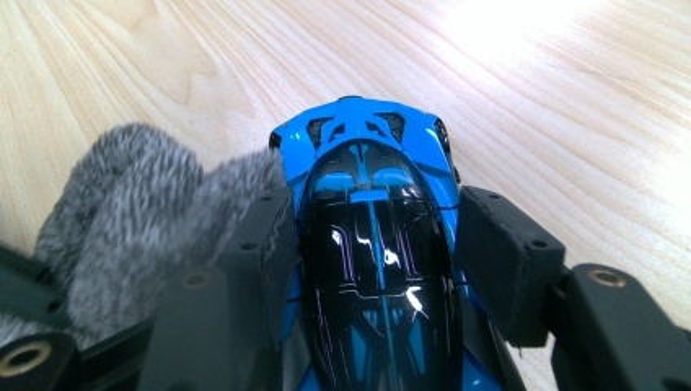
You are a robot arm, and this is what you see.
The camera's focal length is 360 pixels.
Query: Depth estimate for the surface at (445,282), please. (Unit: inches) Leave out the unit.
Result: 3.3
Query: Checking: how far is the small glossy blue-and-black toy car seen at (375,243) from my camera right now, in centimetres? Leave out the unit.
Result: 8.4
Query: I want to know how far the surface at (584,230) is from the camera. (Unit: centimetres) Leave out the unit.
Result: 13.4
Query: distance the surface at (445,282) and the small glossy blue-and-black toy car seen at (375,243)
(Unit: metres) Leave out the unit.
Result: 0.019
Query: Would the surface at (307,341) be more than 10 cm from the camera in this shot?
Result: no
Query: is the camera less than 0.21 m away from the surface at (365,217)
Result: yes
